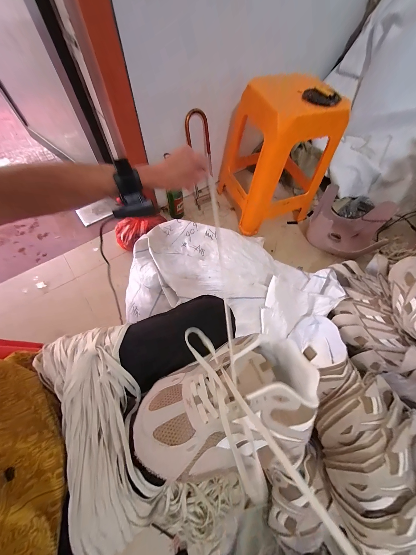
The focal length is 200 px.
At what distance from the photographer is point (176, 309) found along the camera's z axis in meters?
0.38

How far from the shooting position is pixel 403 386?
0.56m

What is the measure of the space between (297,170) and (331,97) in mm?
377

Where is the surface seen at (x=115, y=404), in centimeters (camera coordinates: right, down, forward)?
(-14.2, 19.5, 30.3)

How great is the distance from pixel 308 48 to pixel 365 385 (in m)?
1.44

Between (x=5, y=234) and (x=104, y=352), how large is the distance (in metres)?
0.90

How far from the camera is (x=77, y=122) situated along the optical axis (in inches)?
31.27

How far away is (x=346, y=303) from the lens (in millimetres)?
711

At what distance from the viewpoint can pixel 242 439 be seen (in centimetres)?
25.6

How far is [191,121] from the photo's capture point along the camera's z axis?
80.0 centimetres

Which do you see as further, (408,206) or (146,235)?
(408,206)

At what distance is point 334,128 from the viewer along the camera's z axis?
2.152 feet

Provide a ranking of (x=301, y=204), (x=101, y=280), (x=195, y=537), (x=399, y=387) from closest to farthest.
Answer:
(x=195, y=537) → (x=399, y=387) → (x=101, y=280) → (x=301, y=204)

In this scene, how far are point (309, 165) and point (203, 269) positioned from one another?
0.82 metres

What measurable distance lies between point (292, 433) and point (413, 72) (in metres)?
1.50

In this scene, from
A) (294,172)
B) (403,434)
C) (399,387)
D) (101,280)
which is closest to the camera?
(403,434)

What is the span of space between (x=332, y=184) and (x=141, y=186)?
888 millimetres

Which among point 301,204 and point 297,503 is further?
point 301,204

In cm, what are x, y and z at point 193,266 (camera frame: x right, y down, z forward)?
(-5.4, -4.0, 72.9)

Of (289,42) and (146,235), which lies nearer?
(146,235)

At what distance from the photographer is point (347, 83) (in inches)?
38.52

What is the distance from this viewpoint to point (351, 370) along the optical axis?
511 millimetres

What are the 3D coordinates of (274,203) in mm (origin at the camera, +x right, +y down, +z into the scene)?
(286, -318, 848)
